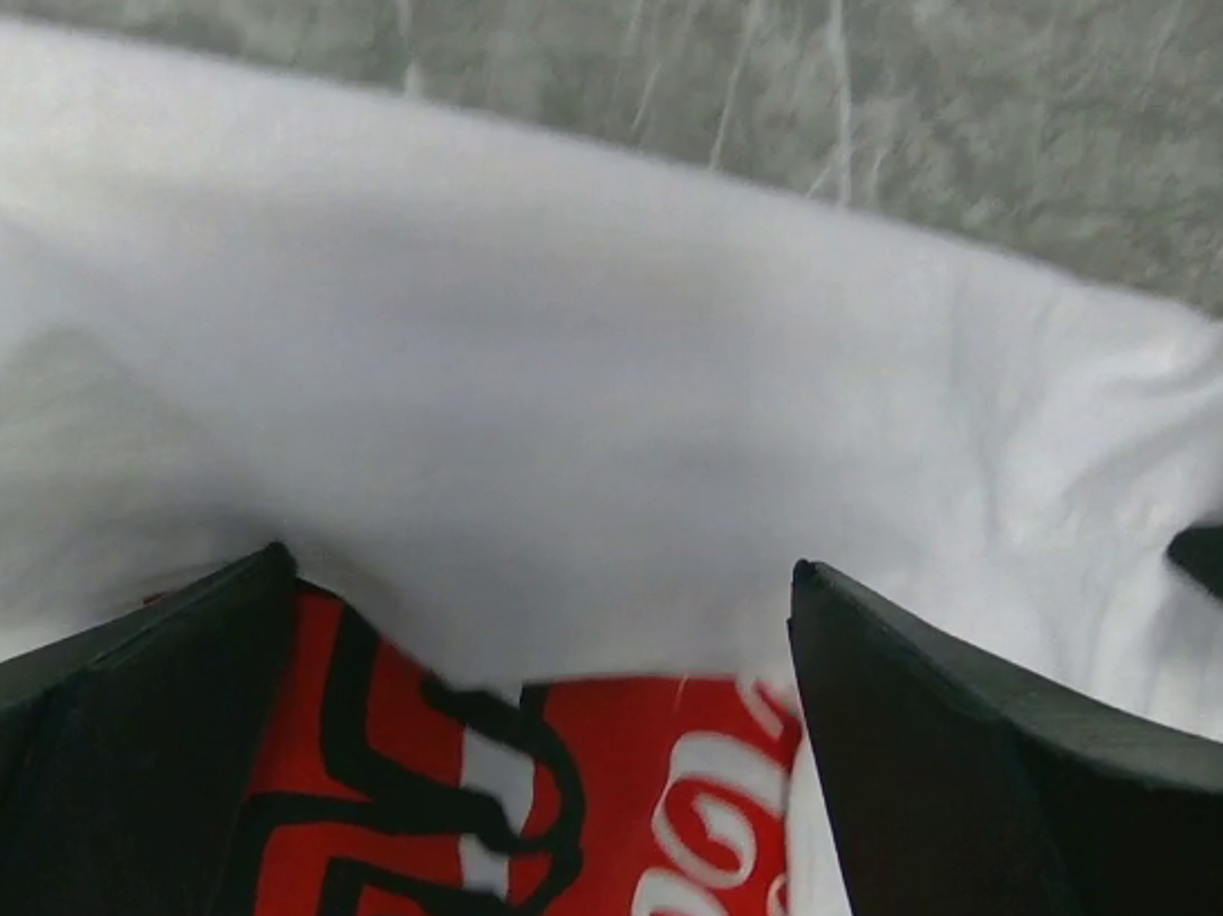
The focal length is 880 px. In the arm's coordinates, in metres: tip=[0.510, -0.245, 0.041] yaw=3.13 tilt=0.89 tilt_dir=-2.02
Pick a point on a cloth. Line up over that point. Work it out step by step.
Cloth: pixel (540, 578)
Where the gripper would land: (487, 553)
Offset right in the image ≈ 0.011 m
Offset up in the image ≈ -0.006 m
Image right, in the arm's axes = (cos(yaw), sin(yaw)) = (cos(3.13), sin(3.13)) = (-1.000, 0.012)
Image up, in the arm's axes = (-sin(yaw), cos(yaw)) = (-0.012, -1.000)
Move = offset right × image right + offset up × image up = 0.011 × (-1.000, 0.012) + (-0.006) × (-0.012, -1.000) = (-0.011, 0.006) m
New position = tip + move = (0.510, -0.245) + (-0.011, 0.006) = (0.499, -0.239) m
Distance to move = √((-0.011)² + 0.006²) = 0.013 m
Lined up to begin with (within 0.02 m)? 0.013 < 0.02, so yes
